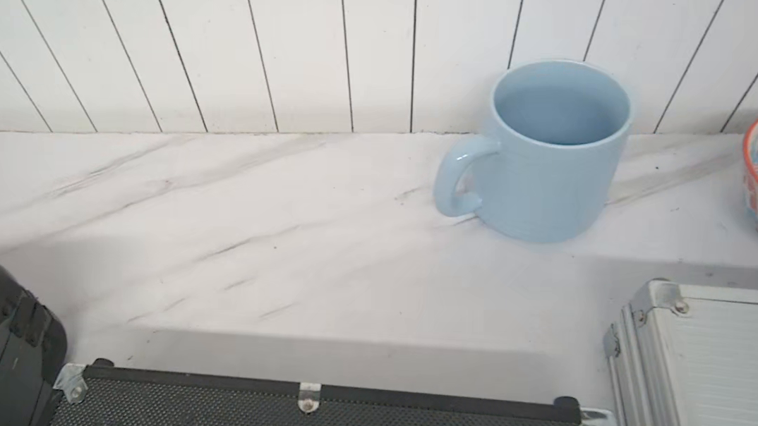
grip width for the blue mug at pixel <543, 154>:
9.1 centimetres.
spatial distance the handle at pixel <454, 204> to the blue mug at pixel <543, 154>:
7.3 centimetres.
